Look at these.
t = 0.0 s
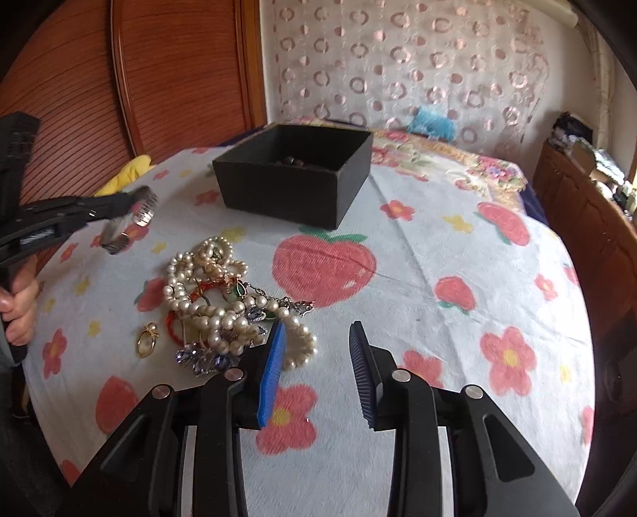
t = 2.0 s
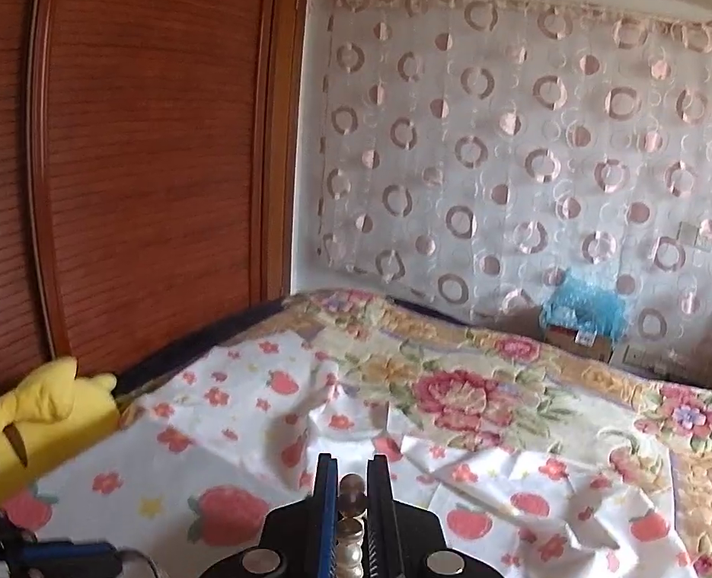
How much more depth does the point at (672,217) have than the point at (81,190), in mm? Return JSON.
{"result_mm": 764}
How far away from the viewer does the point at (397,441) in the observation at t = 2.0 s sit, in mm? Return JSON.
{"result_mm": 920}
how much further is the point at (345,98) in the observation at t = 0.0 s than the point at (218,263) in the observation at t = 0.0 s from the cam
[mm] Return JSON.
{"result_mm": 1504}
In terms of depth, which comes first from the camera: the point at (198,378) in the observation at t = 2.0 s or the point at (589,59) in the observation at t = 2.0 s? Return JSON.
{"result": "point at (198,378) in the observation at t = 2.0 s"}
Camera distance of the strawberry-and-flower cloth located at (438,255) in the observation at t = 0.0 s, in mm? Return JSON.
{"result_mm": 190}
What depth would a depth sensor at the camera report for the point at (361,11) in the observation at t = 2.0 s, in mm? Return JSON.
{"result_mm": 2002}
